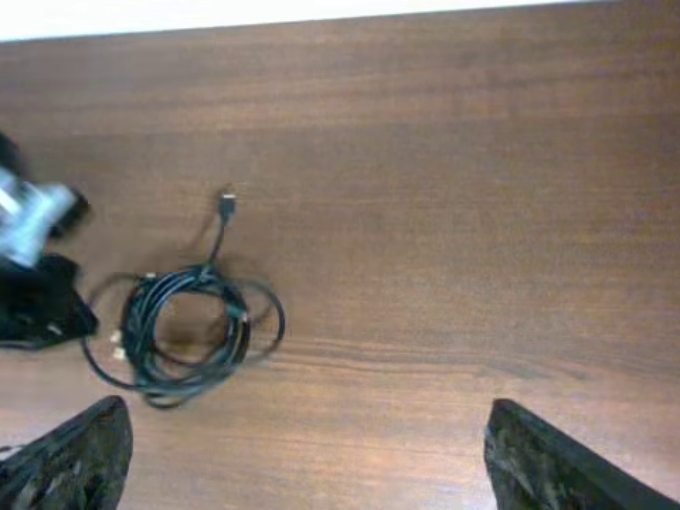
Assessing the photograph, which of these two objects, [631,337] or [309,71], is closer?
[631,337]

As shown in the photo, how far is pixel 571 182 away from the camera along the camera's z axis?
1.631 ft

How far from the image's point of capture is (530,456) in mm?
78

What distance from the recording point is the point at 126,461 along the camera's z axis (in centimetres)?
9.2

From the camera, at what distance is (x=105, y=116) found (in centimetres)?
55.9

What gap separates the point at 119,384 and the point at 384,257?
1.020 feet

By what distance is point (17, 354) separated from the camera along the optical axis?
0.490 meters

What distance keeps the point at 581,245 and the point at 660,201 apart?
9.3 cm

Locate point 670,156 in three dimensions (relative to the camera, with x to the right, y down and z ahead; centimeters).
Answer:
(34.3, -10.2, 49.7)

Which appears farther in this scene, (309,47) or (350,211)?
(309,47)

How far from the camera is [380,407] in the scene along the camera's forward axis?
1.484 ft

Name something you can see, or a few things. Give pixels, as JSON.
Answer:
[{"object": "cables", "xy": [187, 326]}]

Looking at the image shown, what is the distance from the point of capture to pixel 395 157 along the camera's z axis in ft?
1.698

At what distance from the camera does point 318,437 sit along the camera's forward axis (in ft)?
1.474

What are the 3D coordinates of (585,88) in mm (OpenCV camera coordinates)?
(271, -184, 523)

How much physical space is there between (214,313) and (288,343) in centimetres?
8.7

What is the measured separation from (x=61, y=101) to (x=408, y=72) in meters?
0.442

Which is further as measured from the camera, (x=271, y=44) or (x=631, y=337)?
(x=271, y=44)
